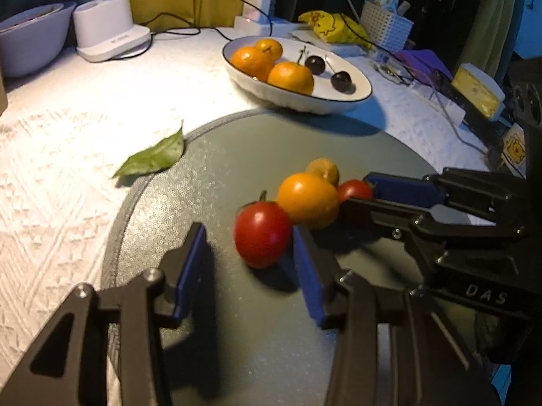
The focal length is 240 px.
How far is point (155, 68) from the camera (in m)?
0.255
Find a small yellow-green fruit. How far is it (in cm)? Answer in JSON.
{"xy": [323, 170], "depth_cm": 14.9}
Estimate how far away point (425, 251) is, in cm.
7.8
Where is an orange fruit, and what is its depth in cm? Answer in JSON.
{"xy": [308, 199], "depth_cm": 12.5}
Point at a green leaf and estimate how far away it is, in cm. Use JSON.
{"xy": [153, 158], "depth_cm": 16.0}
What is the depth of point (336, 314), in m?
0.062
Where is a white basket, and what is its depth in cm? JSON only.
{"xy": [387, 23], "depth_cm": 38.5}
